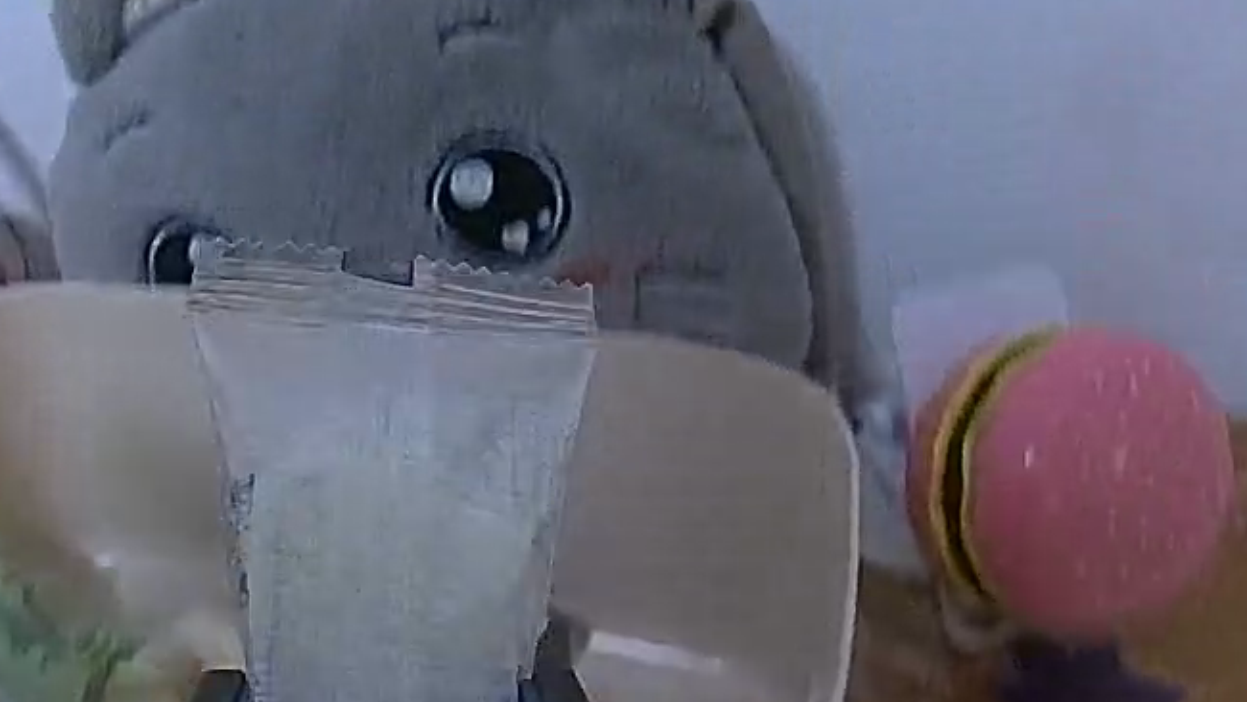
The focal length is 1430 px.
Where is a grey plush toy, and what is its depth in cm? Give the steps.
Location: (545, 83)
Edges: (53, 7), (821, 125)
Size in the image = √((821 - 53)² + (125 - 7)²) = 777 px
Actual size ≈ 25.7 cm
Distance from the camera = focal length · actual size / size in the image = 1430 · 25.7 / 777 = 47.3 cm
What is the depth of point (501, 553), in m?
0.127
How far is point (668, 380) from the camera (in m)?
0.403
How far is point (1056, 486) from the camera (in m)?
0.362
